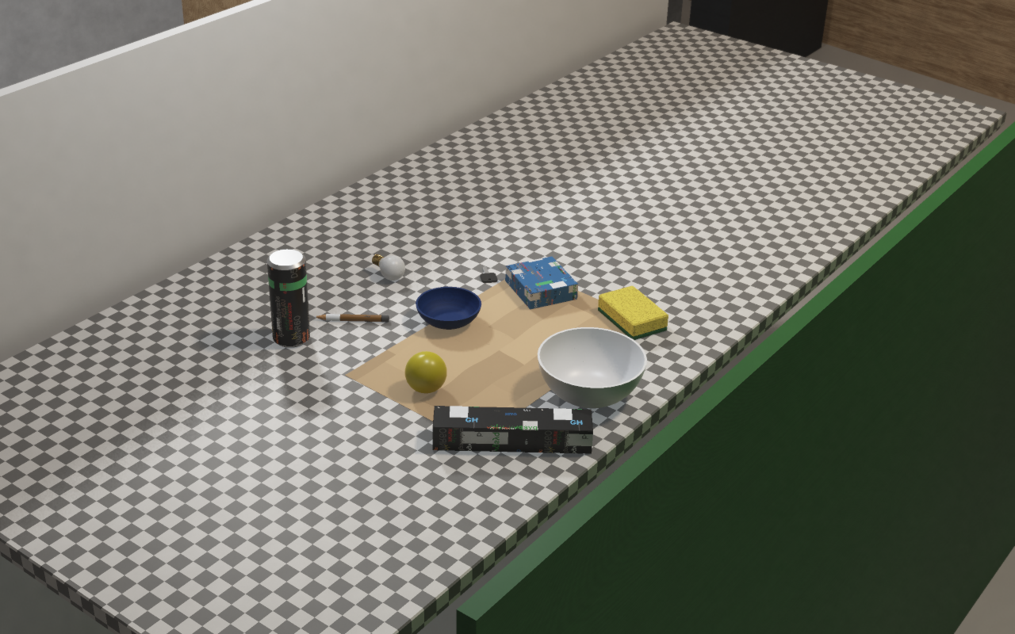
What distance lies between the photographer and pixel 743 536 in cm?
156.2

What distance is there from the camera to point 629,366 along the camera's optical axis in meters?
1.92

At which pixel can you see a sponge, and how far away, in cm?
(633, 312), 204.0 cm

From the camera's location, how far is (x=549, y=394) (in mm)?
1910

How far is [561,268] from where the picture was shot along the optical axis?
214.2 centimetres

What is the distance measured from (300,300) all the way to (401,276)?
247mm

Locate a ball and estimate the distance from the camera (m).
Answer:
[426,372], 1.867 m

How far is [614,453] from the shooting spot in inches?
71.77

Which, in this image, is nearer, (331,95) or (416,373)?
(416,373)

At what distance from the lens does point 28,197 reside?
1915 millimetres

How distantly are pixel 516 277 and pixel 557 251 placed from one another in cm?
15.2

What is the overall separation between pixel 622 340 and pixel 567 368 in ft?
0.28

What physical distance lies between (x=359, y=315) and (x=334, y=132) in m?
0.46

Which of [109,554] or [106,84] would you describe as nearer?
[109,554]

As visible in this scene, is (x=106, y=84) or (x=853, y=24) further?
(x=853, y=24)

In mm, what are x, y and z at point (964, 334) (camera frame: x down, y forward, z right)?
(25, 2058, 668)

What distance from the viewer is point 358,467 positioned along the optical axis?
176.5 cm

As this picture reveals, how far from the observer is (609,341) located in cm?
194.0

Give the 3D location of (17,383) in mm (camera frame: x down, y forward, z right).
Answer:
(90, 1899, -661)
